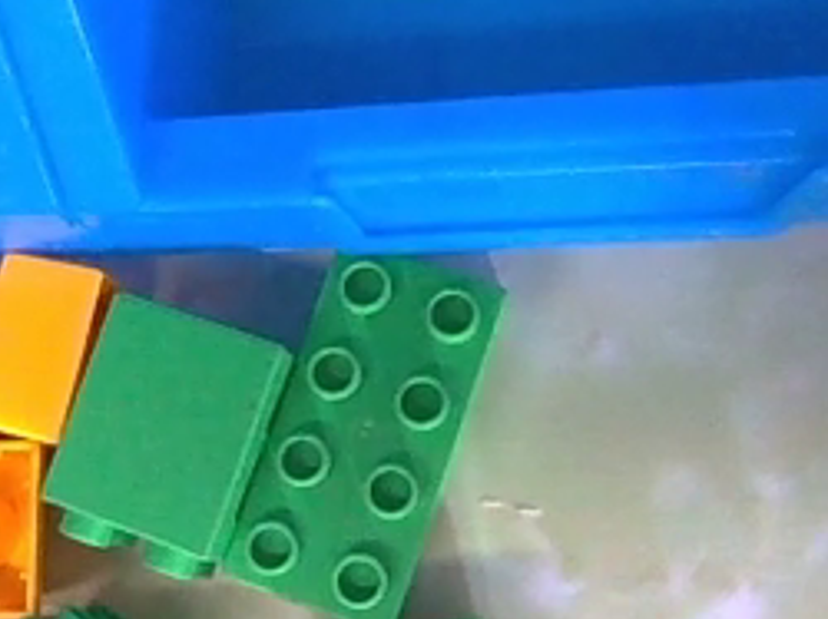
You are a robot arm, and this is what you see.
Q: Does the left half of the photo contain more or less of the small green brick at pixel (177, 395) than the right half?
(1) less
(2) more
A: (2)
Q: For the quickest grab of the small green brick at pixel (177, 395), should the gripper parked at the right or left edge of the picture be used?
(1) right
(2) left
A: (2)
